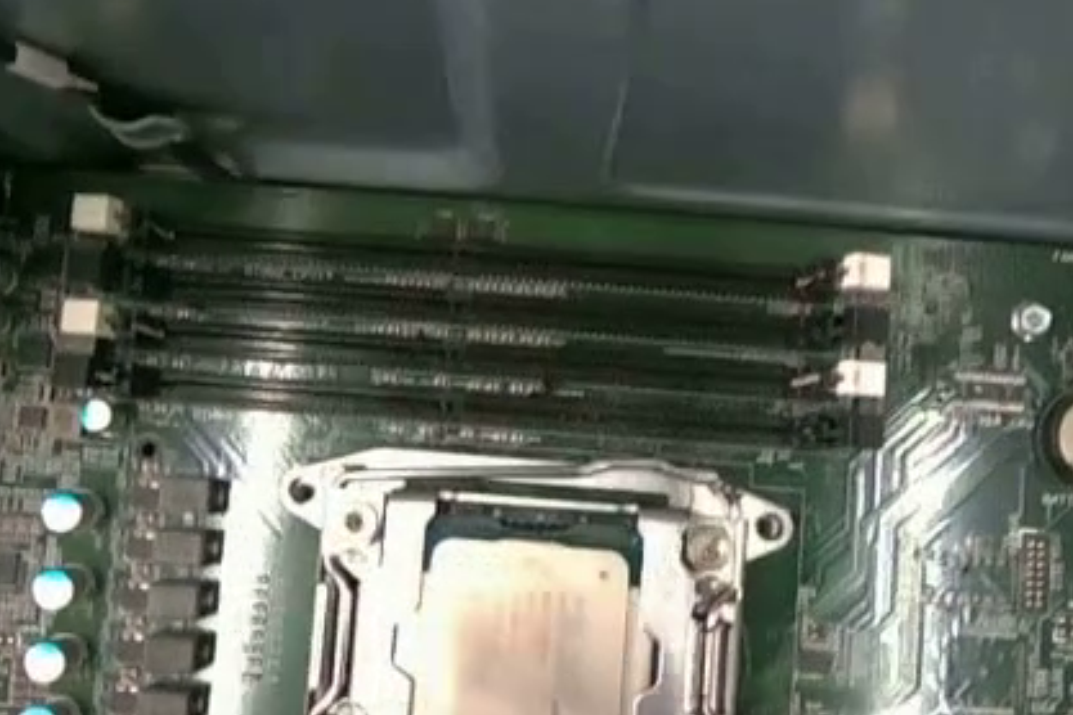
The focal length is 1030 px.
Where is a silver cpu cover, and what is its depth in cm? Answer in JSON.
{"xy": [526, 618], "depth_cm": 19.6}
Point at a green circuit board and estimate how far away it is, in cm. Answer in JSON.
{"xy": [976, 623], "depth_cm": 20.5}
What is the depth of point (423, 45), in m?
0.153
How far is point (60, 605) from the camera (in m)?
0.195
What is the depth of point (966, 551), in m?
0.206
